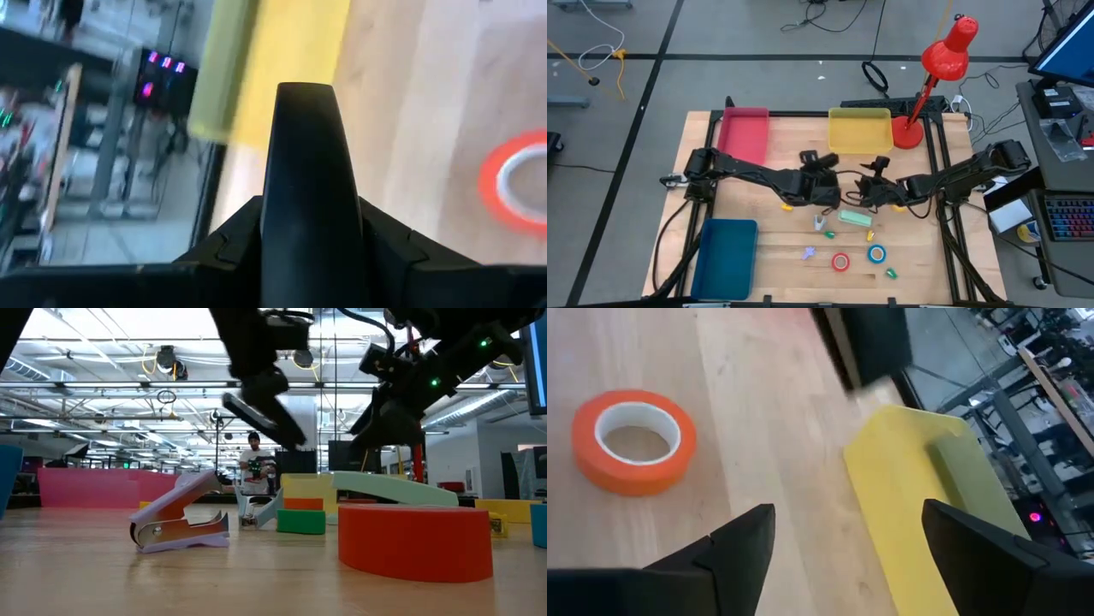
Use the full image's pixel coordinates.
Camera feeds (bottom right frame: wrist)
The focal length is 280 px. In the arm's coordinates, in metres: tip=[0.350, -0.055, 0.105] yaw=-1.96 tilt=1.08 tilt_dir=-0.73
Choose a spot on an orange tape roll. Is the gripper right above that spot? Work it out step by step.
Orange tape roll: at (632, 440)
Where the gripper would land: (750, 571)
Offset right in the image ≈ -0.094 m
Offset up in the image ≈ 0.066 m
Image right, in the arm's axes = (cos(yaw), sin(yaw)) = (cos(-1.96), sin(-1.96)) = (-0.379, -0.925)
Image up, in the arm's axes = (-sin(yaw), cos(yaw)) = (0.925, -0.379)
Move = offset right × image right + offset up × image up = -0.094 × (-0.379, -0.925) + 0.066 × (0.925, -0.379) = (0.097, 0.062) m
New position = tip + move = (0.350, -0.055) + (0.097, 0.062) = (0.447, 0.007) m
Length of the move = √(0.097² + 0.062²) = 0.115 m
Lined up (within 0.02 m)? 0.115 ≥ 0.02, so no
